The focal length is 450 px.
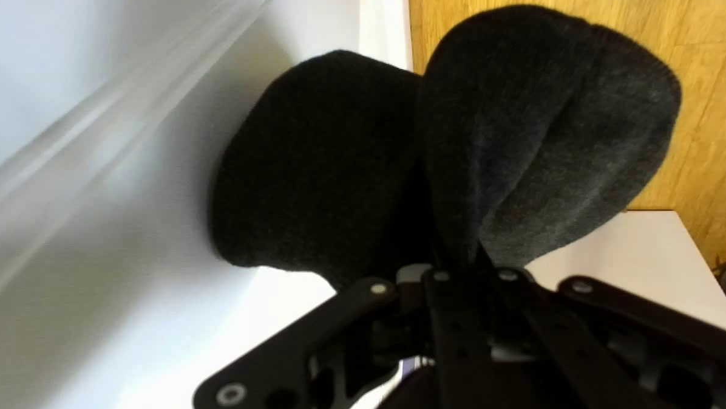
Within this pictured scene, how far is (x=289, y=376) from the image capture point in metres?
0.088

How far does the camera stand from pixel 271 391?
0.278ft

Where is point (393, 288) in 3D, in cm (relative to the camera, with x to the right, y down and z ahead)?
(0.8, 2.3, 12.1)

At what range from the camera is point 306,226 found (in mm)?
175

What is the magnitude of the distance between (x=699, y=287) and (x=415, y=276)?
4.869 ft

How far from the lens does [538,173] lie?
0.151m

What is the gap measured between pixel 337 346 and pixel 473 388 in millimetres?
35

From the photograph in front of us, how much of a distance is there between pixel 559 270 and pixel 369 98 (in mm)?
1271

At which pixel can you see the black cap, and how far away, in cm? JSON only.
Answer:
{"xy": [443, 143], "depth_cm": 14.1}

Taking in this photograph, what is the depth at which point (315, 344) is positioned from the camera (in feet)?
0.317

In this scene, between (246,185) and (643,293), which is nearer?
(246,185)

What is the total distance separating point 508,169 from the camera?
0.142 m

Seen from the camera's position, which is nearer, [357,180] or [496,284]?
[496,284]

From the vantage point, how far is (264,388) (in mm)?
85

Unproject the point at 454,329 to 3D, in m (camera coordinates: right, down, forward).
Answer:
(0.020, 0.027, 0.095)

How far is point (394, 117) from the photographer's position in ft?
0.571

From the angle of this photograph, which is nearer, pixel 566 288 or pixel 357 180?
pixel 566 288
